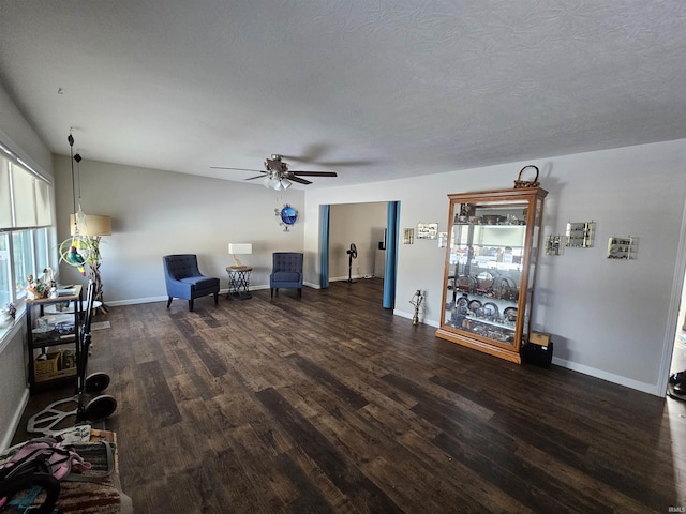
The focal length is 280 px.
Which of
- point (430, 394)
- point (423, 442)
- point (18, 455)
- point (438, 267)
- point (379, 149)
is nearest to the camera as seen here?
point (18, 455)

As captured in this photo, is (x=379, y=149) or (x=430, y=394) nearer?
(x=430, y=394)

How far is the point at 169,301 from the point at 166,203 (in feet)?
6.32

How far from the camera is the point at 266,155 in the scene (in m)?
3.91

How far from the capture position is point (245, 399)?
2.55 metres

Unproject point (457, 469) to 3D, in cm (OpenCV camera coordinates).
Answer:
(76, 142, 188)

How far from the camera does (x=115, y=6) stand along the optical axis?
1326 millimetres

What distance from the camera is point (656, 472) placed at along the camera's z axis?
1913 millimetres

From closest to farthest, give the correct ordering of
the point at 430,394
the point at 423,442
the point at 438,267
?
the point at 423,442 < the point at 430,394 < the point at 438,267

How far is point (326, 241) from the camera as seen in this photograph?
7.21m

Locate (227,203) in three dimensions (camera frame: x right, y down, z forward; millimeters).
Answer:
(-2600, -1197, 6332)

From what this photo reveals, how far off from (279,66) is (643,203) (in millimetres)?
3747

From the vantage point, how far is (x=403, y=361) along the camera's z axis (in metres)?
3.40

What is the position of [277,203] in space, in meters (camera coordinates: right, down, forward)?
(-1.66, -1.34, 7.07)

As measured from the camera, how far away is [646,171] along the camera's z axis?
2883 mm

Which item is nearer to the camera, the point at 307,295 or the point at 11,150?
the point at 11,150

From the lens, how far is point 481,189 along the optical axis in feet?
13.5

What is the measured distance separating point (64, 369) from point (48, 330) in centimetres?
42

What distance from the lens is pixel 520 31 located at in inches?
54.3

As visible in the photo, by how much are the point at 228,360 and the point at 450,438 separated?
244cm

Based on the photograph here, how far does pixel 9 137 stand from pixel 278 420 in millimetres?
3107

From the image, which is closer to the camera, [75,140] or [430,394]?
[430,394]

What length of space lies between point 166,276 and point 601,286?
654cm
